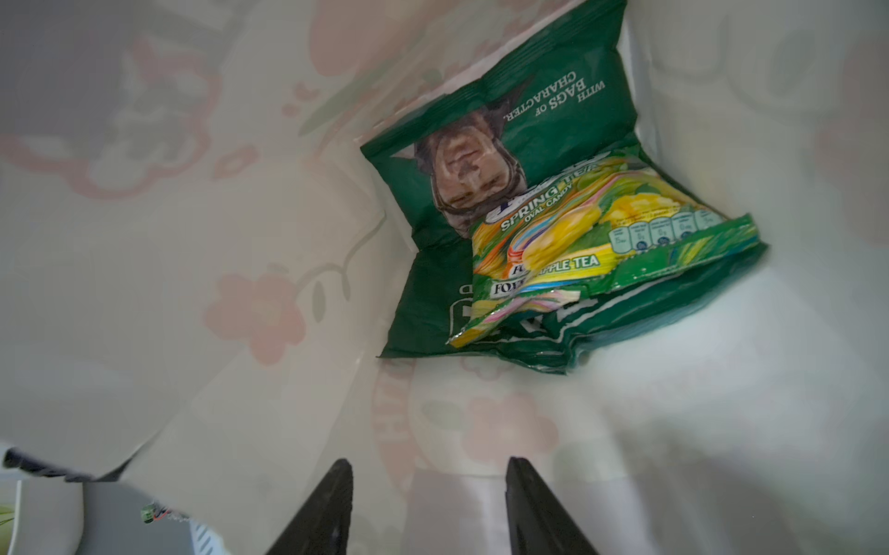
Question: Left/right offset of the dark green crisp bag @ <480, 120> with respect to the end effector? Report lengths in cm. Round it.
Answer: right by 4

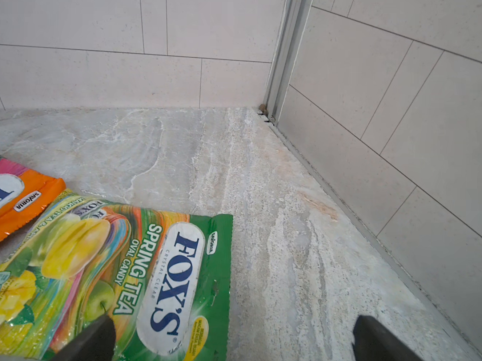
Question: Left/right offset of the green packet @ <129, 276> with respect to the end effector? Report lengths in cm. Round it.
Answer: left by 7

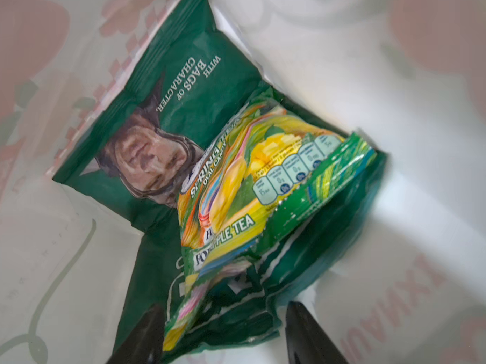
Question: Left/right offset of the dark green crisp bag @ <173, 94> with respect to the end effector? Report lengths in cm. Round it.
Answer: left by 4

